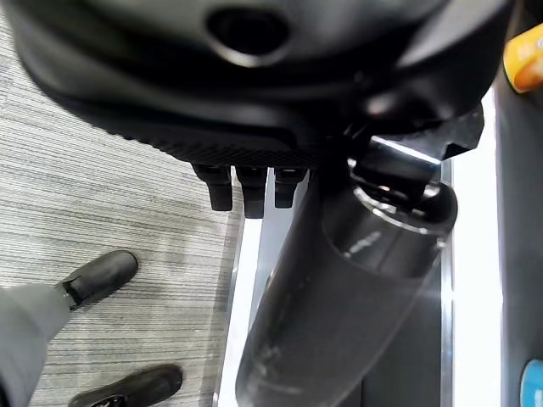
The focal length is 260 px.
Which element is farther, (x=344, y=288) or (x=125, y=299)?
(x=125, y=299)

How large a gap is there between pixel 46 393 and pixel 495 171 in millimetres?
740

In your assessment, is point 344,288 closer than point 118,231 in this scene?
Yes

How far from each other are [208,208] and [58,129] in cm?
31.6

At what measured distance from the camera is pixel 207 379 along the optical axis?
577 mm

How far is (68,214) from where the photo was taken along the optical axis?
19.24 inches

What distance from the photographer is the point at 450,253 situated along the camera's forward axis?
8.94 inches

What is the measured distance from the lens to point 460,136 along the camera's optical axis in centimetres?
6.5

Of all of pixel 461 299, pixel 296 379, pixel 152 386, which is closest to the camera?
pixel 296 379

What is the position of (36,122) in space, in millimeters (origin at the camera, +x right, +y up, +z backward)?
(-466, 171, -479)

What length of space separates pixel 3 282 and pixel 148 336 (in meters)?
0.263

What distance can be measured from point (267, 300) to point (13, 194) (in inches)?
23.82

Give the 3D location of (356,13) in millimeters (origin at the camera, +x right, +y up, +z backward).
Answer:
(11, 30, -38)

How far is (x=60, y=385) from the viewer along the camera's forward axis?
46.3cm

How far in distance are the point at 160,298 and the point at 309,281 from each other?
1.869ft

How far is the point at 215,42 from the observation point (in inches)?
1.61

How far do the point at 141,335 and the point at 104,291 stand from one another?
124 millimetres

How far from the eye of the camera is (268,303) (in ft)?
0.292

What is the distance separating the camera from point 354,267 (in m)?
0.062

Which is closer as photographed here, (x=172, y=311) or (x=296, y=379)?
(x=296, y=379)

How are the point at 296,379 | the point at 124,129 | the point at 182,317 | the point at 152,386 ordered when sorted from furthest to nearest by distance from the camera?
the point at 182,317 > the point at 152,386 > the point at 296,379 > the point at 124,129

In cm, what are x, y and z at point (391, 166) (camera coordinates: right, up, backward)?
(2.5, 1.1, -5.9)

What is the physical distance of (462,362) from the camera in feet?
0.680
